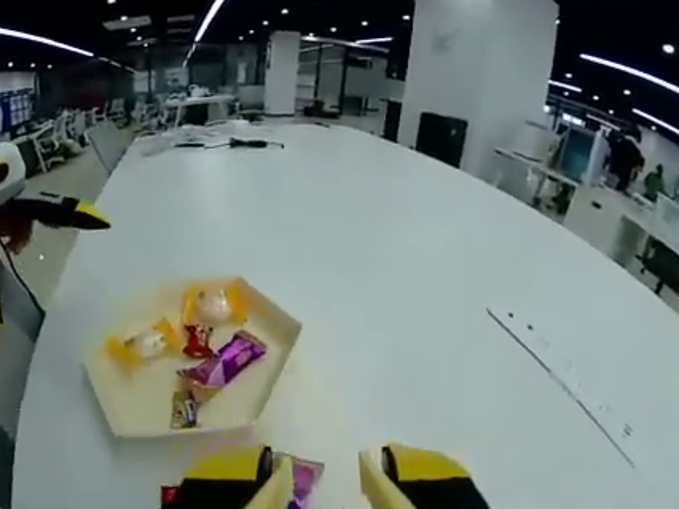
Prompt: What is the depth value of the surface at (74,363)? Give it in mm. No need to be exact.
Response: about 263 mm

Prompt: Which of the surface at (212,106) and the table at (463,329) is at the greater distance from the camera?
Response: the surface at (212,106)

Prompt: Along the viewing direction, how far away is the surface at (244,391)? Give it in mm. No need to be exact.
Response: about 268 mm

